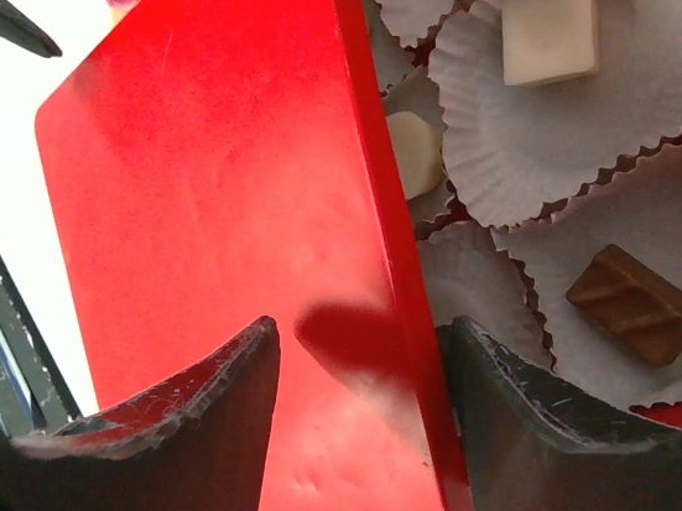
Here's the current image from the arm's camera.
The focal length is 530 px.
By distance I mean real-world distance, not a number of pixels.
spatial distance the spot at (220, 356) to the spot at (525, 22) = 13.3 cm
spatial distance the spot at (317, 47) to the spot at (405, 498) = 11.5 cm
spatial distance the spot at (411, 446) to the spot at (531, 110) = 10.8 cm
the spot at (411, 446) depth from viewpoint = 12.7 cm
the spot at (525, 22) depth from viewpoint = 16.2 cm
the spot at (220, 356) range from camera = 11.3 cm
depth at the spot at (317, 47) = 13.5 cm
